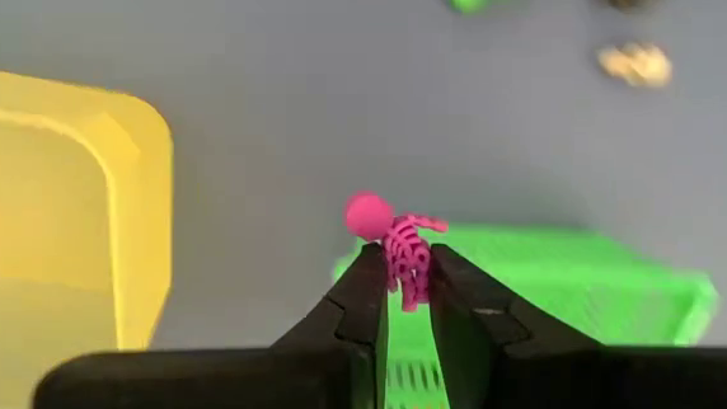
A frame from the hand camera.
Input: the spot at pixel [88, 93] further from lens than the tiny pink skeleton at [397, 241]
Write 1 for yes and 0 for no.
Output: 1
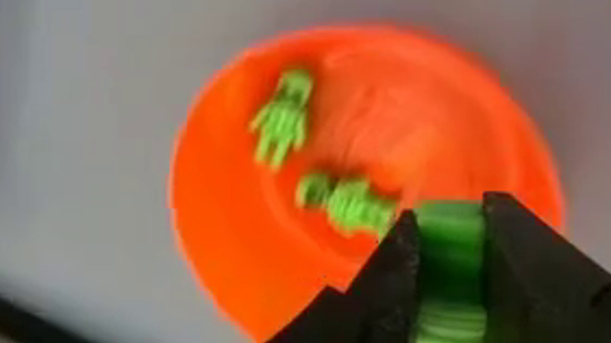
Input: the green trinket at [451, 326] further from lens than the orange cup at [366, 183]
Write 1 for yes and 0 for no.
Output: 0
